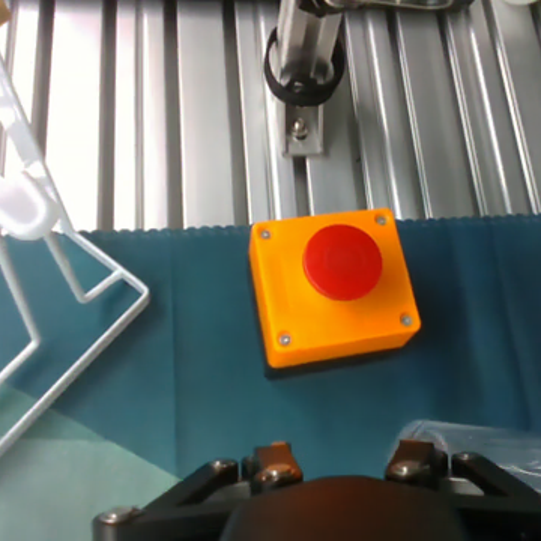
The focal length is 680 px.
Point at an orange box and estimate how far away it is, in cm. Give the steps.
Pixel: (331, 289)
Opposite edges: (257, 298), (408, 272)
Size in the image = sqrt((408 - 257)**2 + (298 - 272)**2) = 153 px
Actual size ~ 8.0 cm
Depth = focal length * actual size / size in the image = 680 * 8.0 / 153 = 35.6 cm
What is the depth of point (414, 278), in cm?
42.9
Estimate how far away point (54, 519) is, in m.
0.34
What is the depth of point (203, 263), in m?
0.41
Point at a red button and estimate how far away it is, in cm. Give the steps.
Pixel: (343, 259)
Opposite edges: (304, 262), (382, 262)
Size in the image = 382 - 304 = 78 px
Actual size ~ 3.9 cm
Depth = focal length * actual size / size in the image = 680 * 3.9 / 78 = 34.0 cm
